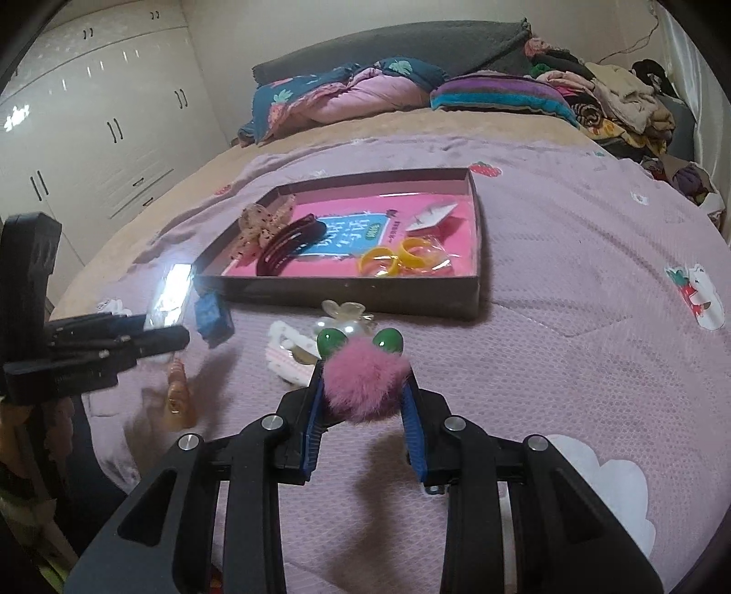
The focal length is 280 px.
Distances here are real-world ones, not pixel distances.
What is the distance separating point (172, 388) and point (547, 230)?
1.271 ft

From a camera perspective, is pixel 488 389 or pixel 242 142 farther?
pixel 242 142

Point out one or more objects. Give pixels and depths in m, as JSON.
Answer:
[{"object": "bed", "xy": [571, 320], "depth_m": 0.166}, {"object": "pink pompom clip", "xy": [363, 384], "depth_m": 0.098}, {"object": "tray", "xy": [347, 297], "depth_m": 0.216}]

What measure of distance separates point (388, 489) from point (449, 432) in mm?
89

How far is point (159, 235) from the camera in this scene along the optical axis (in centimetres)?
45.9

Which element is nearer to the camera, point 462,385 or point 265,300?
point 462,385

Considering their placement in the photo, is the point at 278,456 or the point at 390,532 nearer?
the point at 278,456

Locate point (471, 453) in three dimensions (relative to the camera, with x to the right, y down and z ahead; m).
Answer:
(0.029, 0.040, 0.062)

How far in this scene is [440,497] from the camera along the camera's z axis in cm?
12.0

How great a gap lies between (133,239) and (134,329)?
0.800m

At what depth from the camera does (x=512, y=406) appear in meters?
0.142

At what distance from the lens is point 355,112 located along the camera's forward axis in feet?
3.585

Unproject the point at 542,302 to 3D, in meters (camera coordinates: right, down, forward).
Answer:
(0.138, 0.002, 0.185)

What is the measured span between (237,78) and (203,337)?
285.1 centimetres

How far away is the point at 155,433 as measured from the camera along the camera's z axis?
0.175 meters

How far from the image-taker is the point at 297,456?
66 mm

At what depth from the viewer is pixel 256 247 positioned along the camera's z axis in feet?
1.084

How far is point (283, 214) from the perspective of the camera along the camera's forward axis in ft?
1.107
